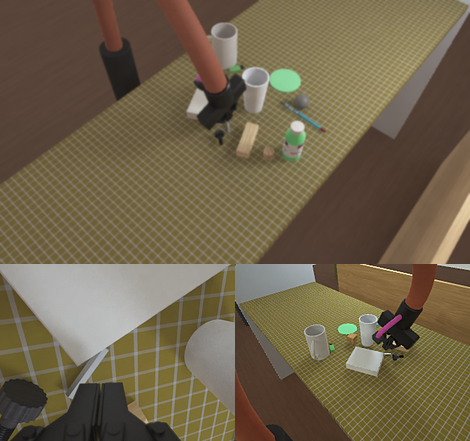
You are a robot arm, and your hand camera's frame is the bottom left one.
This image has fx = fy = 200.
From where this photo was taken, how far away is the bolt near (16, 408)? 97 mm
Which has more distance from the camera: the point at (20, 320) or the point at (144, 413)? the point at (144, 413)
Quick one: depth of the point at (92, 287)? 83 mm
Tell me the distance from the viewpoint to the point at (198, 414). 181 mm
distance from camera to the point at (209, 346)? 122 mm
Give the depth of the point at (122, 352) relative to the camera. 130 mm
